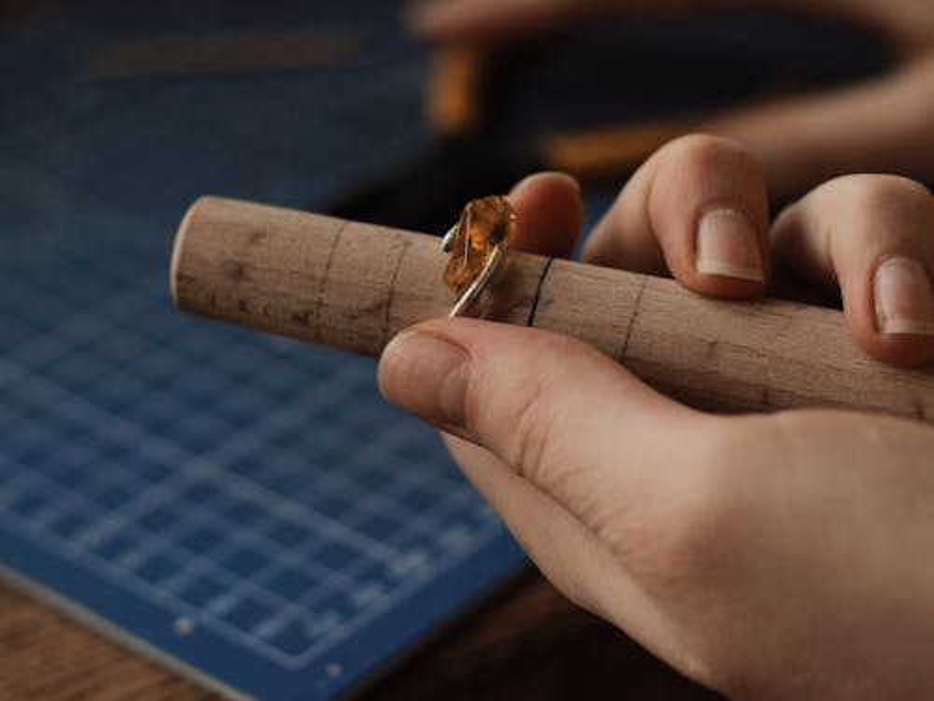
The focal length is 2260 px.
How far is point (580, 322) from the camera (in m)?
0.35
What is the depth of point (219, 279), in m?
0.37
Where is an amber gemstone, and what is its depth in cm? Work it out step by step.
Position in the image: (479, 238)
Opposite edges: (451, 286), (503, 197)
Span in the image = √((503 − 451)² + (286 − 197)²) = 103 px
True span ≈ 1.7 cm
Distance from the camera = focal length × true span ÷ span in the image = 2260 × 1.7 ÷ 103 = 37.3 cm
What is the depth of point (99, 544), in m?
0.45
